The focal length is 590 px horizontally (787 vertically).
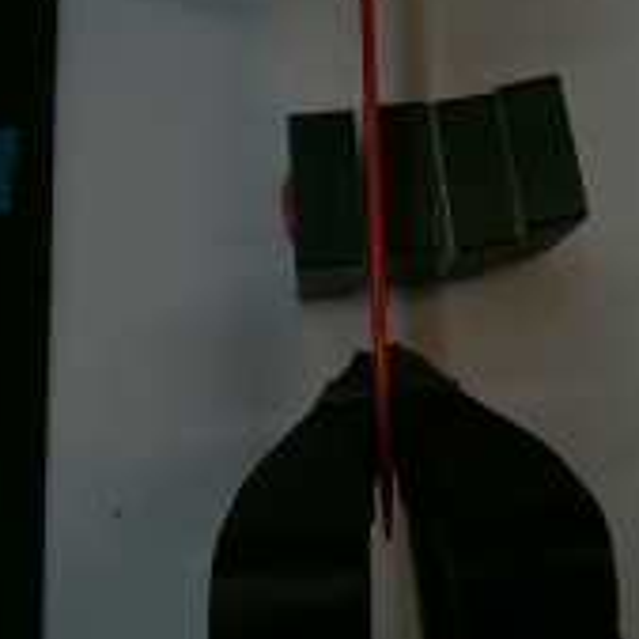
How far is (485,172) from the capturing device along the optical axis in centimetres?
16.6

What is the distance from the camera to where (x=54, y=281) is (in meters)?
0.223

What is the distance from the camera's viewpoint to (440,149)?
168 mm

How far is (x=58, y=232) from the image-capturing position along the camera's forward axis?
226 millimetres

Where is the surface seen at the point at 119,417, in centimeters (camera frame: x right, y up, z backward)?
(-7.0, -2.6, -21.3)

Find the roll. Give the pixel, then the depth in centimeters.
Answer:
(429, 183), 16.8 centimeters

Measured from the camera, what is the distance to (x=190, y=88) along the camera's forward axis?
229 millimetres

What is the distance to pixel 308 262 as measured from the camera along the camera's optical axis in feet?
0.556

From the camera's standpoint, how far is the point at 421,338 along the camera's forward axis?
20.8 centimetres

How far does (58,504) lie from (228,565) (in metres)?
0.160

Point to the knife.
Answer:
(372, 134)

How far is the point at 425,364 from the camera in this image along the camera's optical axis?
0.383 ft

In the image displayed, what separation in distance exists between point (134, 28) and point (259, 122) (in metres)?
0.060

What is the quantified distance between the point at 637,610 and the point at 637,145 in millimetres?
129

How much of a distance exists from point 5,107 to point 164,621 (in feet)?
0.527

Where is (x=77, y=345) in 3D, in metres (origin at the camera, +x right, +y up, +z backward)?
(-0.087, -0.007, -0.219)
